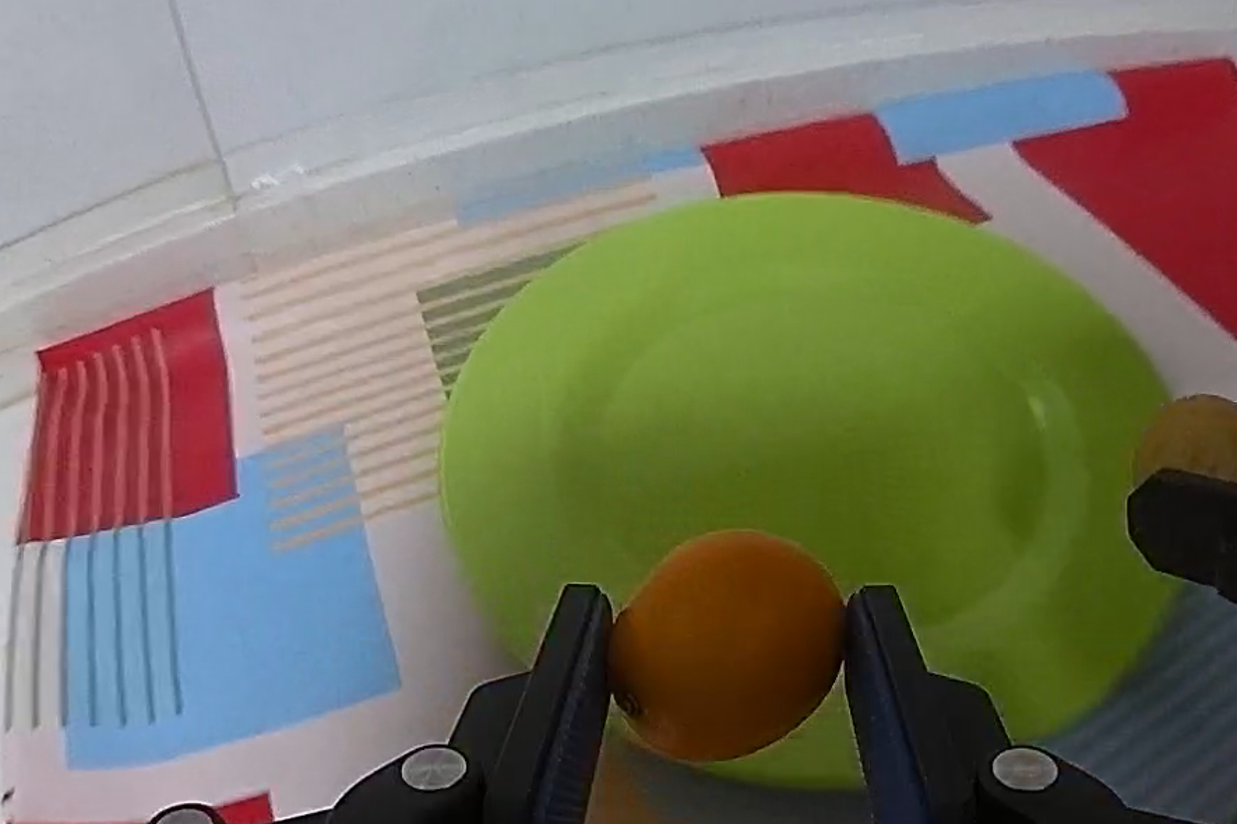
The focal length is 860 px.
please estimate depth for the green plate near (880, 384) Estimated at 27.1 centimetres.
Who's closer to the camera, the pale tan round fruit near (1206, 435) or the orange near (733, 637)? Should be the orange.
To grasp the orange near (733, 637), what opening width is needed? About 3.4 centimetres, judging by the image.
